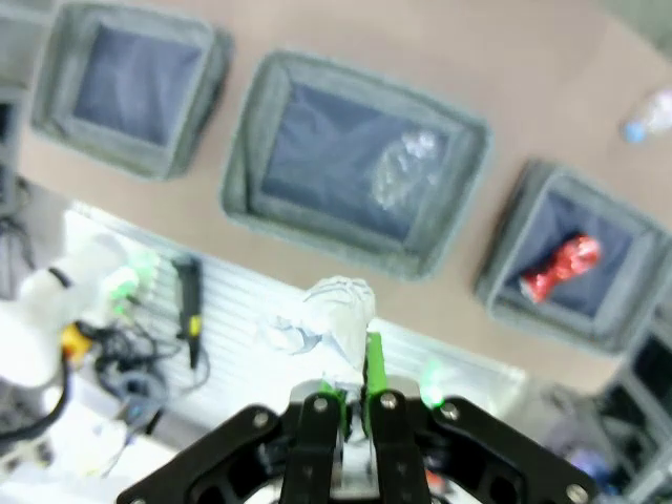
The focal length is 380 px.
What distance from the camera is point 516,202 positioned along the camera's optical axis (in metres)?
0.47

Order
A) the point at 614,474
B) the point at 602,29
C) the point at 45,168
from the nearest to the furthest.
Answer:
the point at 602,29, the point at 45,168, the point at 614,474

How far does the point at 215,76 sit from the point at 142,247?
0.42m

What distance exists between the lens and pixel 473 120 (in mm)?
399

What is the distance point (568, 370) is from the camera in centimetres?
57.8

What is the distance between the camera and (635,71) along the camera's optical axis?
40.0 cm

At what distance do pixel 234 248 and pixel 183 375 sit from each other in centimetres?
44.2

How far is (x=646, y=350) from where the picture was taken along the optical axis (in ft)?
4.26

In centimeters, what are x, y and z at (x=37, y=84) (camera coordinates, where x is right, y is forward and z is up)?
(-44.8, 40.9, 26.8)

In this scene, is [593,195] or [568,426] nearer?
[593,195]

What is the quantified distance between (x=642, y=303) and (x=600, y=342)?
0.10 m

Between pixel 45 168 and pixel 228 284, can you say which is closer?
pixel 45 168

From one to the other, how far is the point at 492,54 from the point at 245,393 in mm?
812

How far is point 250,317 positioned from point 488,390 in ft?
1.73

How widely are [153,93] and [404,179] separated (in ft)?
1.24

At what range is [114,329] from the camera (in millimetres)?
774

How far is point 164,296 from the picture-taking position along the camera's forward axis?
74.3cm

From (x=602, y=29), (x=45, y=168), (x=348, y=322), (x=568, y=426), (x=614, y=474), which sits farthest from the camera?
(x=568, y=426)

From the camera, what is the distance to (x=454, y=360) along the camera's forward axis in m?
0.75

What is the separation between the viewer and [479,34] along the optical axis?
0.42 metres

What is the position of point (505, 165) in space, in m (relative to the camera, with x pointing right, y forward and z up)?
(0.234, 0.478, 0.131)

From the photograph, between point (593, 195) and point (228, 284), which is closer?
point (593, 195)

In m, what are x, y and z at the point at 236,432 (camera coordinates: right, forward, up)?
(-0.026, 0.096, -0.046)
